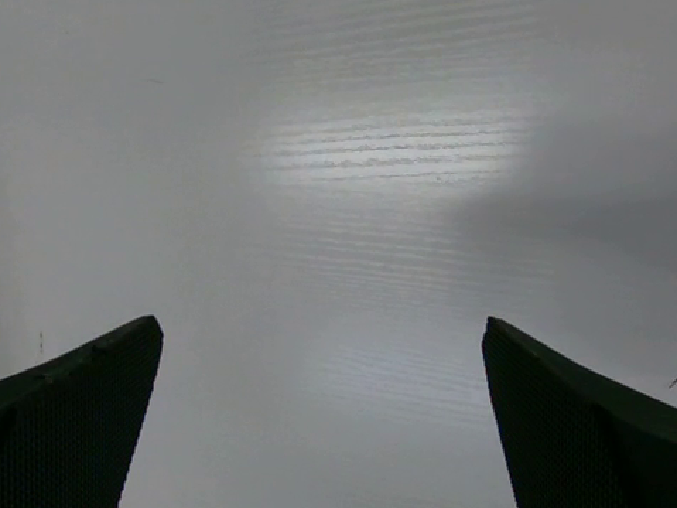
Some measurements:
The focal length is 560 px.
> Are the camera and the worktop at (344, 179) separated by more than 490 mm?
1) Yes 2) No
2)
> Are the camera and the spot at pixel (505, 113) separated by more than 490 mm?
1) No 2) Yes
1)
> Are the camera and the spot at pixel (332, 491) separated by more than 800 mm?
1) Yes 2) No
2)
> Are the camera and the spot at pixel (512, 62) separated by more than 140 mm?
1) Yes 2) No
1)
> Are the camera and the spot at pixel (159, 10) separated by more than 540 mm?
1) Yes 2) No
2)
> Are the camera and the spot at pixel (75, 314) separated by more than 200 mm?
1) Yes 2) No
1)
